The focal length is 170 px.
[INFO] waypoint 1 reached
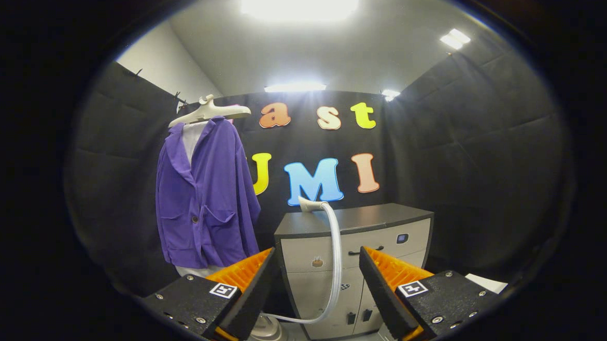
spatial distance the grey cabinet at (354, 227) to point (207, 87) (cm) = 330.9
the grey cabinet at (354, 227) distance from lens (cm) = 43.4
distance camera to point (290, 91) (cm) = 121.3
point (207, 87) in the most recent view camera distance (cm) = 235.4
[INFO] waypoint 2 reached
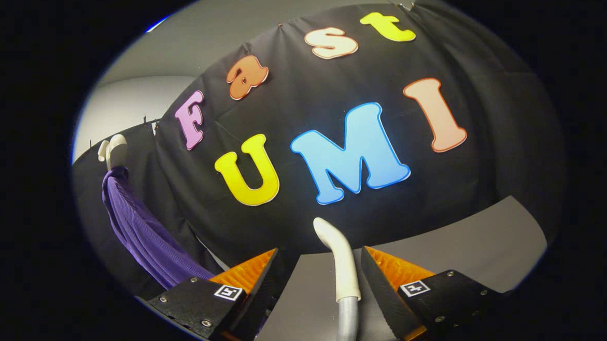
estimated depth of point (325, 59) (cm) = 48.6
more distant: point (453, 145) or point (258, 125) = point (258, 125)
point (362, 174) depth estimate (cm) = 53.8
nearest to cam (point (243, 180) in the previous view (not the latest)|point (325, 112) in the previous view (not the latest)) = point (243, 180) in the previous view (not the latest)
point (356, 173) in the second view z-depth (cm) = 54.5
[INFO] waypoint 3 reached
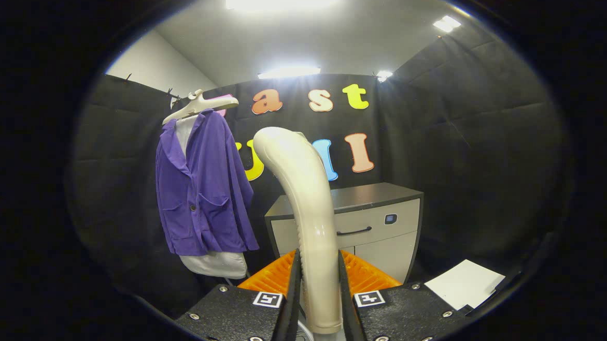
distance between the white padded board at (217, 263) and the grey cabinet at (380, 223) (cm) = 58.0
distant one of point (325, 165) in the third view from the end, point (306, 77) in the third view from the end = point (306, 77) in the third view from the end
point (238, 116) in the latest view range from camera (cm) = 109.7
